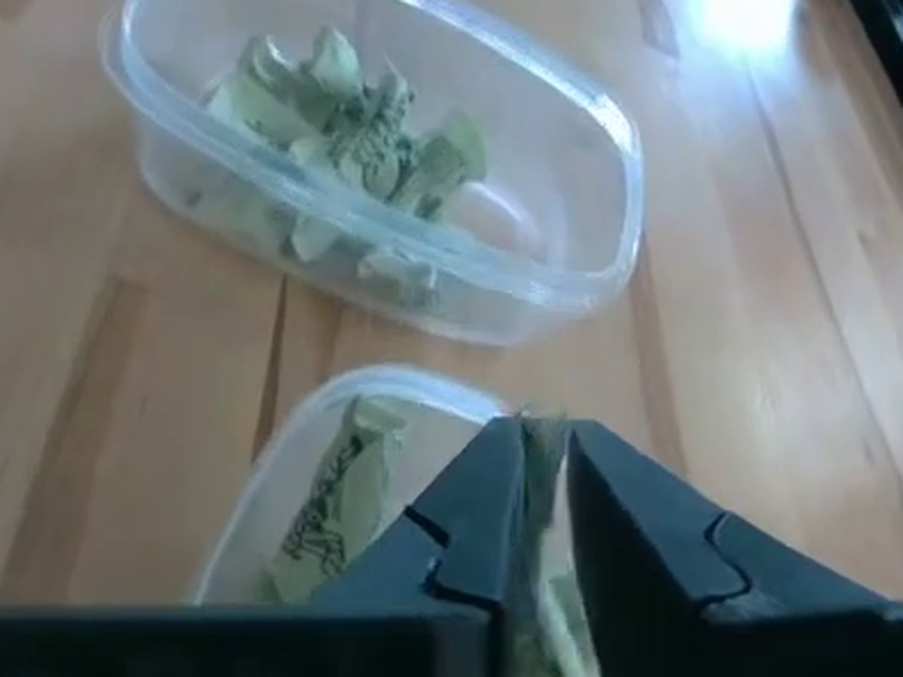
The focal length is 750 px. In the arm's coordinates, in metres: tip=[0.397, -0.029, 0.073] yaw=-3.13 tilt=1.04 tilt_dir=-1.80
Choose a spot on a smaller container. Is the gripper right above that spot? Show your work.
Smaller container: pixel (444, 408)
Where the gripper would land: (397, 616)
Error right in the image ≈ -0.009 m, after correcting for the viewing angle (in raw pixels, the point is right of the landing spot)
Error up in the image ≈ 0.024 m
Image right, in the arm's axes = (cos(yaw), sin(yaw)) = (cos(-3.13), sin(-3.13)) = (-1.000, -0.012)
Image up, in the arm's axes = (-sin(yaw), cos(yaw)) = (0.012, -1.000)
Move = error right · image right + error up · image up = -0.009 · (-1.000, -0.012) + 0.024 · (0.012, -1.000) = (0.009, -0.024) m
Target = tip + move = (0.397, -0.029) + (0.009, -0.024) = (0.406, -0.053) m
Length of the move = √(0.009² + (-0.024)²) = 0.026 m
Lined up (within 0.02 m)? 0.026 ≥ 0.02, so no
